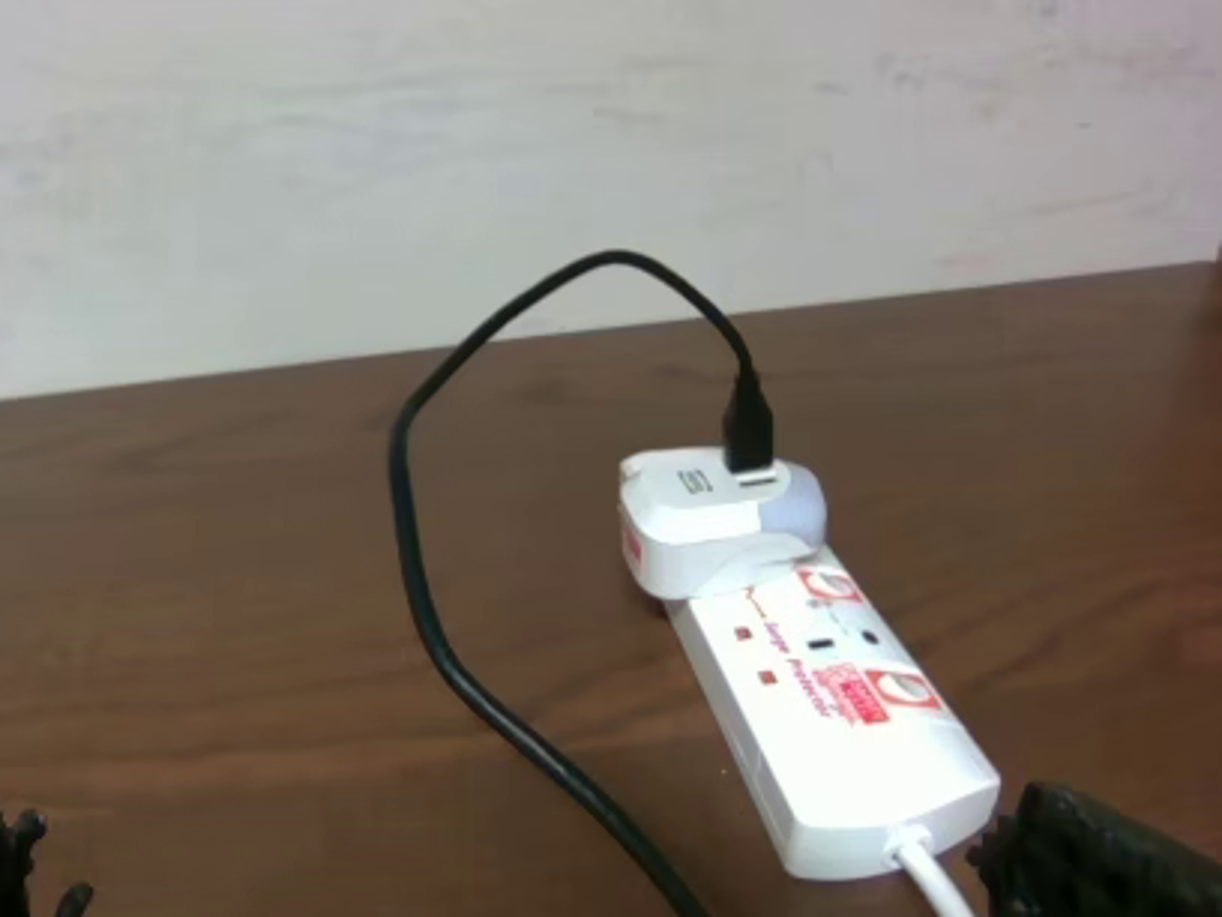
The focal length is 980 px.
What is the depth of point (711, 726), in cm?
31.5
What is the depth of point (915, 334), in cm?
55.7
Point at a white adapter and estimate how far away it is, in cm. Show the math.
Location: (720, 528)
Endpoints: (624, 528), (824, 512)
Size in the image = √((824 − 624)² + (528 − 512)²) = 201 px
Actual size ≈ 6.9 cm
Depth = focal length × actual size / size in the image = 980 × 6.9 / 201 = 33.6 cm
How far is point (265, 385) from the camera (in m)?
0.58
